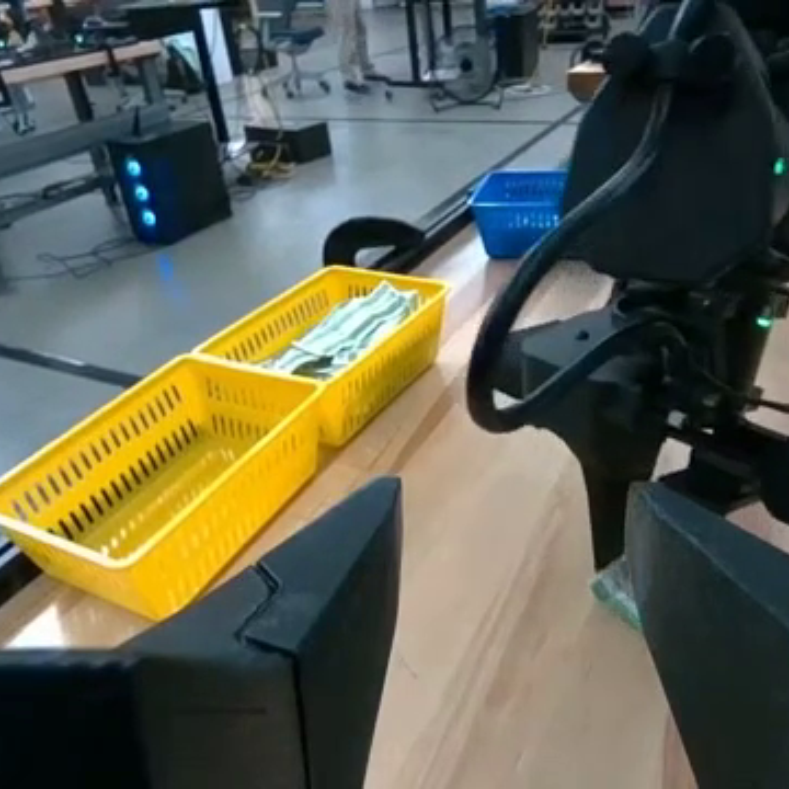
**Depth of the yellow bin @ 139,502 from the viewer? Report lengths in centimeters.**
Approximately 42 centimeters.

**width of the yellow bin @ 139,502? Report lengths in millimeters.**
165 millimeters wide.

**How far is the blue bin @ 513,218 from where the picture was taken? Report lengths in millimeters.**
About 669 millimeters.

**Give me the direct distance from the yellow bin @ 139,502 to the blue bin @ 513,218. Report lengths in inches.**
They're about 16 inches apart.

